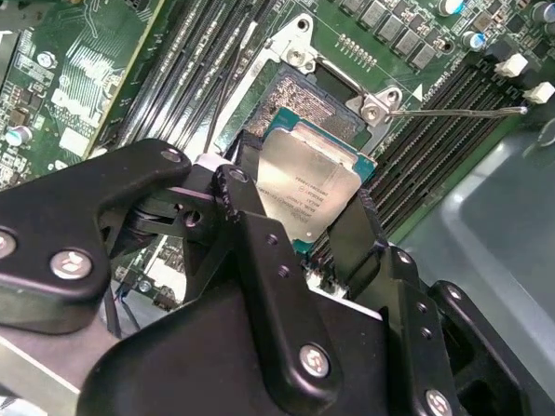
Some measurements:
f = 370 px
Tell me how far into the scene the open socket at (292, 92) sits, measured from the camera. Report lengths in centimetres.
17.8
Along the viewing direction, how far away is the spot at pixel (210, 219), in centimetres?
10.6
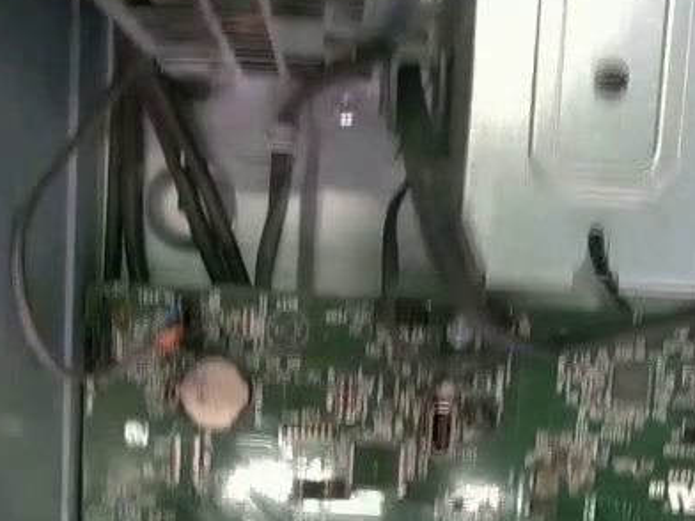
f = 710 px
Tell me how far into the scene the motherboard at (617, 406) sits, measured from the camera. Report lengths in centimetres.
21.0
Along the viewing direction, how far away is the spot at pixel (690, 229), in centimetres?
12.5
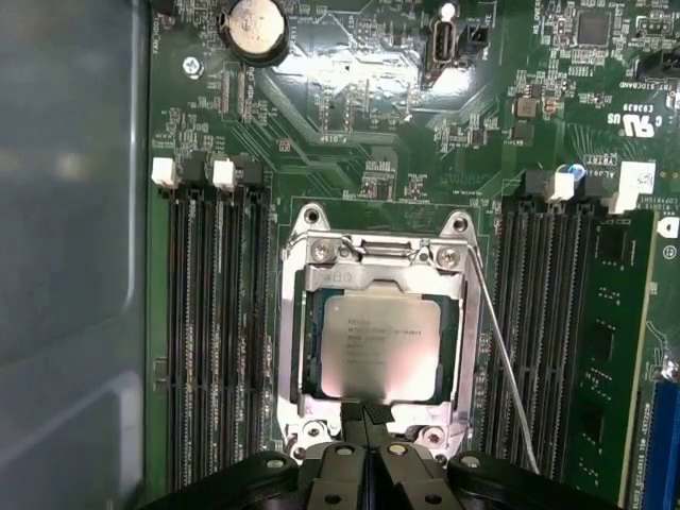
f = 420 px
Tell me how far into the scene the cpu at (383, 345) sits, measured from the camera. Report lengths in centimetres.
15.6
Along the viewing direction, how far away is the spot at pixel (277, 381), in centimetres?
16.4
